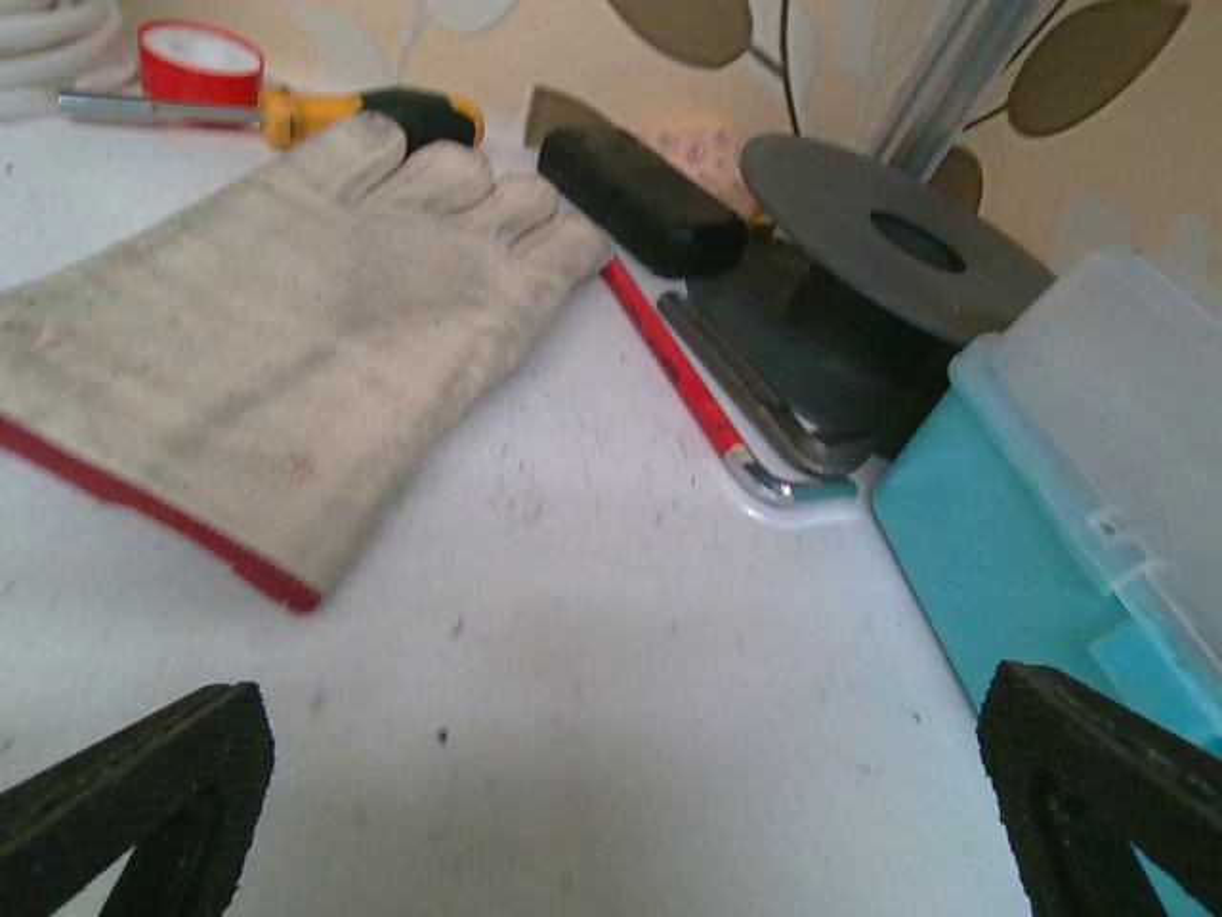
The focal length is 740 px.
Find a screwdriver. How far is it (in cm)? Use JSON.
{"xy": [287, 115], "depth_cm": 32.9}
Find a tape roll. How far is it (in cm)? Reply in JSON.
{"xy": [193, 62], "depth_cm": 32.9}
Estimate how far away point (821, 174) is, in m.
0.353
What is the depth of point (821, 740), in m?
0.220
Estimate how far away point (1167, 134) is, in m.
0.366
